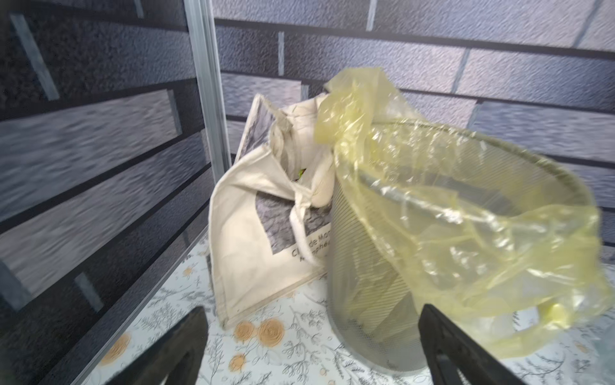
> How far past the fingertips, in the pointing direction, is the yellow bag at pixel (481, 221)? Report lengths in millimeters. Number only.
46
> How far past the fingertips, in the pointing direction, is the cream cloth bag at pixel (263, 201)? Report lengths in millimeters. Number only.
242
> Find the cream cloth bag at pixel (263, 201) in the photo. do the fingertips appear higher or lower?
lower
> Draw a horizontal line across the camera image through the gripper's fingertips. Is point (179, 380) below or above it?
below
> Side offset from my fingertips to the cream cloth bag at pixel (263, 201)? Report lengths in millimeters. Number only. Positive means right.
-75
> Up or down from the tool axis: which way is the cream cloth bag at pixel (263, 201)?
down
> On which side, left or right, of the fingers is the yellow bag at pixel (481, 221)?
right
